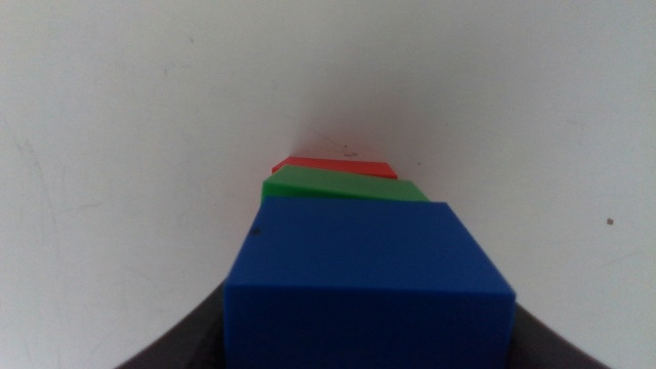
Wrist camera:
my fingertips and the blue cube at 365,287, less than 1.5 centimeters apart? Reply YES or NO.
NO

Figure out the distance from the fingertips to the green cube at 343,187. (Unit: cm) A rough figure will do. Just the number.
5

